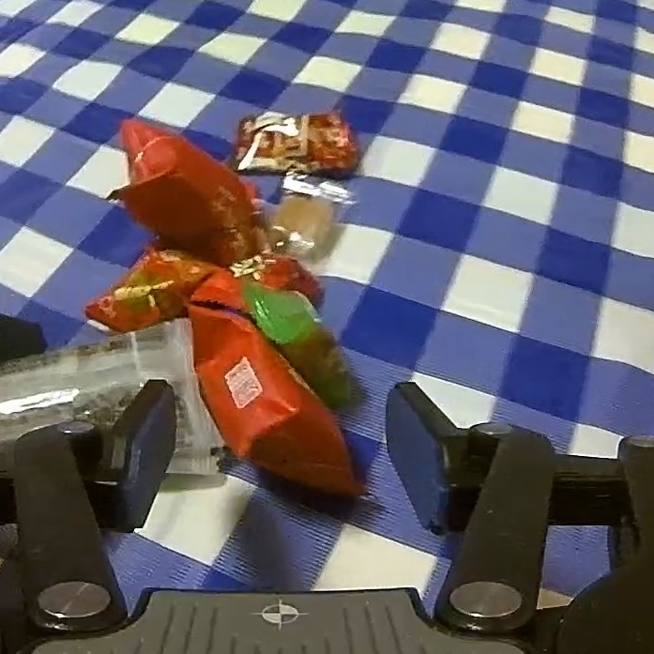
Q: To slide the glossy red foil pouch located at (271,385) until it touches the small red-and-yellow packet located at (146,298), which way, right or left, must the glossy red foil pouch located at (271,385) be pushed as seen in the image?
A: left
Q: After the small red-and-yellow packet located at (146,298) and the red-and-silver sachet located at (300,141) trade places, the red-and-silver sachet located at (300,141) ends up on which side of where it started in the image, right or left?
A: left
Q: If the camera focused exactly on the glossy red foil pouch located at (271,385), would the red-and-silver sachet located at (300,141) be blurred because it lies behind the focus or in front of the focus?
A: behind the focus
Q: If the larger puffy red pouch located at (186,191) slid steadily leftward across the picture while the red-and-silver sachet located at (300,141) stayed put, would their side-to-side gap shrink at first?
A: no
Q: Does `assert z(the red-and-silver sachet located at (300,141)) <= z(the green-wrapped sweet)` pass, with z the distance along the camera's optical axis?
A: no
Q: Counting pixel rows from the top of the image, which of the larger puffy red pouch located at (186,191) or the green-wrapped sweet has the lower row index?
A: the larger puffy red pouch
